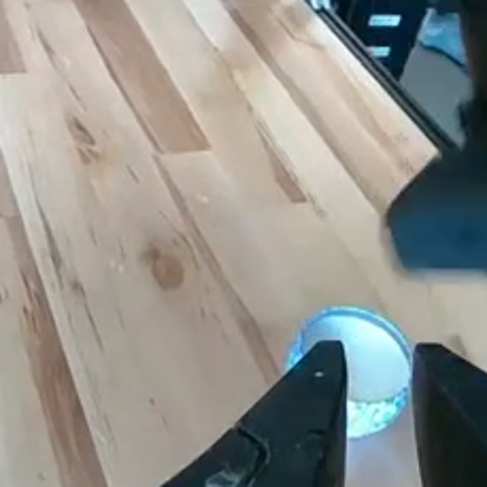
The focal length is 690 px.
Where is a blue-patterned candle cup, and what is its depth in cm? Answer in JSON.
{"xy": [373, 341], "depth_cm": 35.1}
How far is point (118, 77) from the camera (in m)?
0.51
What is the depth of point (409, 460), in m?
0.34
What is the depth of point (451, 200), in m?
0.20
